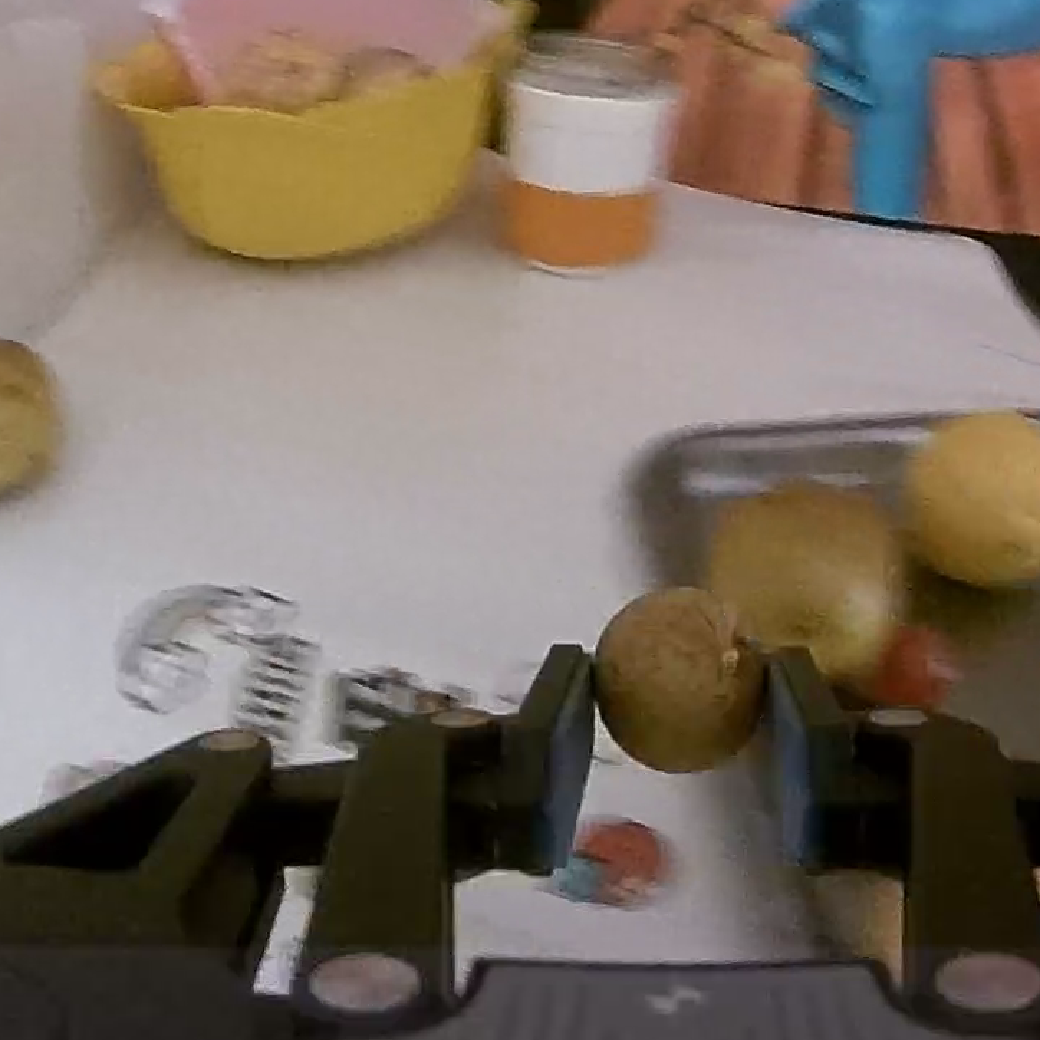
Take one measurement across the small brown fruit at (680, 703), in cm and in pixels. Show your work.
True span: about 2.7 cm
Edges: (680, 588), (680, 773)
Span in pixels = 773 - 588 = 185 px
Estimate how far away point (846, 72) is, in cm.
84.2
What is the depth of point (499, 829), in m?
0.099
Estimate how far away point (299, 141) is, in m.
0.424
